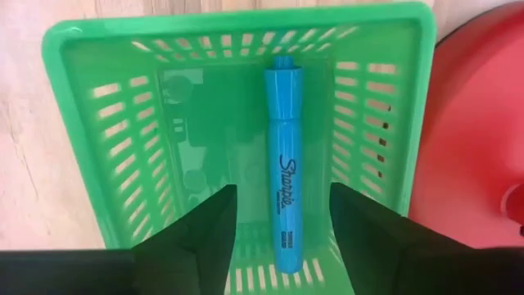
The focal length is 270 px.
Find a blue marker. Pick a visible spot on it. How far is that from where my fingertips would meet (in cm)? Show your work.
Where the fingertips would meet: pixel (285, 194), depth ~ 10.9 cm
Blue marker: pixel (284, 165), depth ~ 13.1 cm
Ahead = object depth - fingertip depth = 13.1 - 10.9 = 2.2 cm
Right of the fingertips ~ 0.2 cm
Down from the fingertips ~ -1.1 cm
Distance = sqrt(ahead**2 + right**2 + down**2) = sqrt(2.2**2 + 0.2**2 + (-1.1)**2) = 2.5 cm
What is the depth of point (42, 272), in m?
0.03
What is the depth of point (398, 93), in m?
0.09
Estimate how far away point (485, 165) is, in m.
0.14
